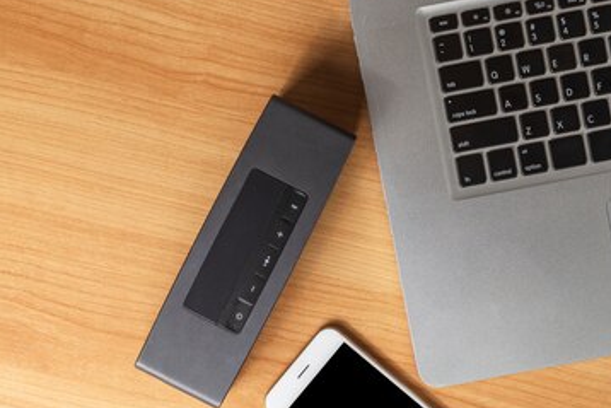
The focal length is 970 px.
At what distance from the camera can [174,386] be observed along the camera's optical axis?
0.67m

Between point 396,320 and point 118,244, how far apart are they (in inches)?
8.3

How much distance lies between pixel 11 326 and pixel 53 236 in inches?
2.9

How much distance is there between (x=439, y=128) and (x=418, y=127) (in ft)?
0.05

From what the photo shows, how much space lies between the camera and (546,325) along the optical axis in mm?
675

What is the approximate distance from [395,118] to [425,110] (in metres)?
0.02

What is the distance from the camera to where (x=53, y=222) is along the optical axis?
2.32 ft

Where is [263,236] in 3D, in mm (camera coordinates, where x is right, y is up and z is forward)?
(-29, -22, 669)

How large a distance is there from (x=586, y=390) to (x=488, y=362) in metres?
0.09

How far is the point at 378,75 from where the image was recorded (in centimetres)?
68

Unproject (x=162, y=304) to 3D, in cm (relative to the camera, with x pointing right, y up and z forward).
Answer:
(-10, -7, 68)

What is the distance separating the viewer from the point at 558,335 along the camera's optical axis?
68cm

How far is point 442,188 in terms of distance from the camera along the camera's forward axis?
2.22 feet

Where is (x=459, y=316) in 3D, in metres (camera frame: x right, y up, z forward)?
(0.11, -0.08, 0.67)

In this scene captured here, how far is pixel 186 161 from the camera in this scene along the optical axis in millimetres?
710

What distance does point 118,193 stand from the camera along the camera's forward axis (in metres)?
0.71

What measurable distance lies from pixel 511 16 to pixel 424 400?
0.91 feet

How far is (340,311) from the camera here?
71 cm
